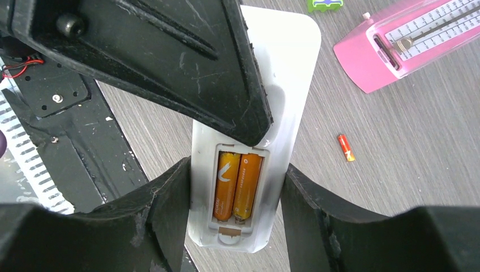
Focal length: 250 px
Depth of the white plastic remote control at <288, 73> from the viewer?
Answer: Roughly 9.9 centimeters
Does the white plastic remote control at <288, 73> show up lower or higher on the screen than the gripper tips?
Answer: Higher
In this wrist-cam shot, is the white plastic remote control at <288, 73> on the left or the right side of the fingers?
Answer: Right
